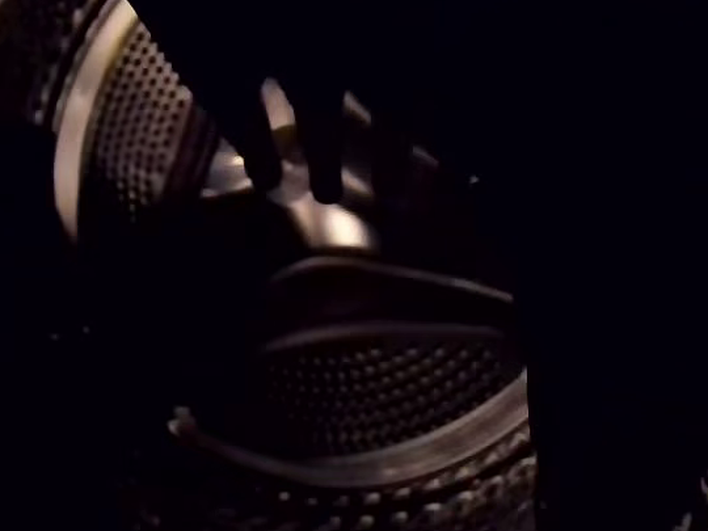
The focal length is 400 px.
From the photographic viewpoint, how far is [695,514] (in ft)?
0.191

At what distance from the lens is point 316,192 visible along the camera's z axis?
0.616 feet

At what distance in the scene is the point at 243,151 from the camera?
112mm

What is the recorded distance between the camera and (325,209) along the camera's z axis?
0.194 metres

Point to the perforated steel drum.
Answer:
[376, 388]

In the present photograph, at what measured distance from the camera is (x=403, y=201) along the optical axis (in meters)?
0.182

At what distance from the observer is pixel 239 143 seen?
107mm
